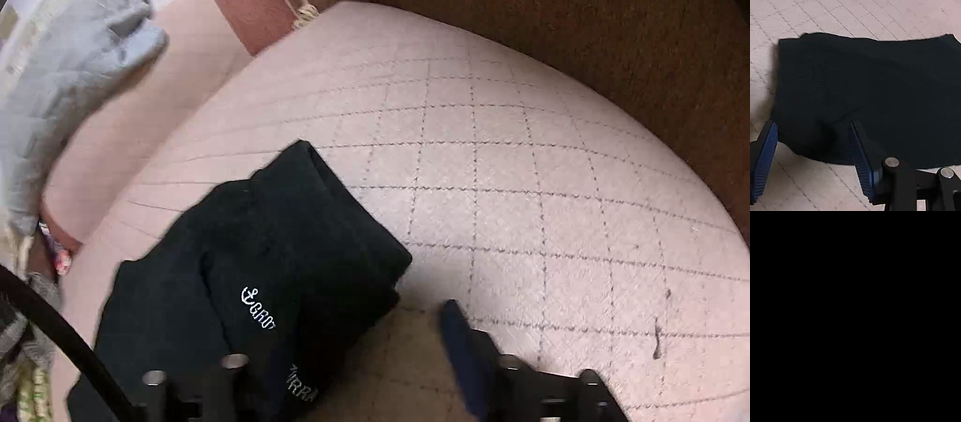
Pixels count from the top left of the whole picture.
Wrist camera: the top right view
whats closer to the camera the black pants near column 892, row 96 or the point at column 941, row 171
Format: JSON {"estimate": "point at column 941, row 171"}
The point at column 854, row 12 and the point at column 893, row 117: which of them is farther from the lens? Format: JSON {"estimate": "point at column 854, row 12"}
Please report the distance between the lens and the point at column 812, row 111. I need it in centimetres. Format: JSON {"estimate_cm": 17.6}
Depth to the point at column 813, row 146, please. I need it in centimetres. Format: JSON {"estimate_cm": 16.8}
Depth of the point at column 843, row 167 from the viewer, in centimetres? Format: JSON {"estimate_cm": 17.6}
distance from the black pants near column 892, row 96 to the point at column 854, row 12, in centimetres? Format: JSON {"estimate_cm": 15.0}
